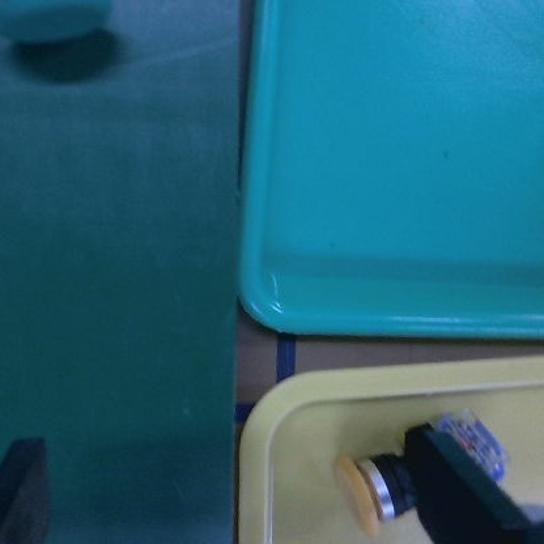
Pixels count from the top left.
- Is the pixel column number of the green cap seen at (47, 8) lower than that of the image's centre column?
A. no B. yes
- B. yes
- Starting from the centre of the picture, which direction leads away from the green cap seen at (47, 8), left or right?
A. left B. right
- B. right
